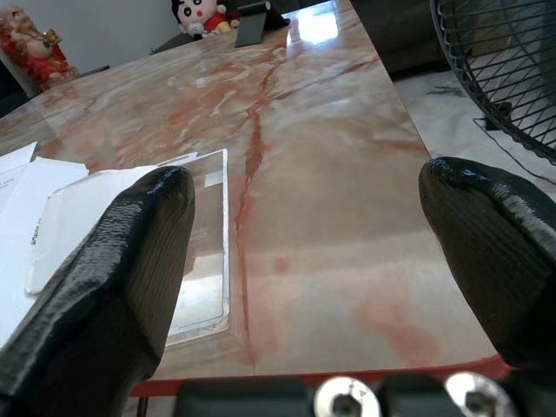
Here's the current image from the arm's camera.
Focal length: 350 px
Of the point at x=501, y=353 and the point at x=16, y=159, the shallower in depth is the point at x=501, y=353.
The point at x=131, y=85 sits 0.690 m from the camera.
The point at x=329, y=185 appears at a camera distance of 0.249 m.
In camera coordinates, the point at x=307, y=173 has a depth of 0.268 m.
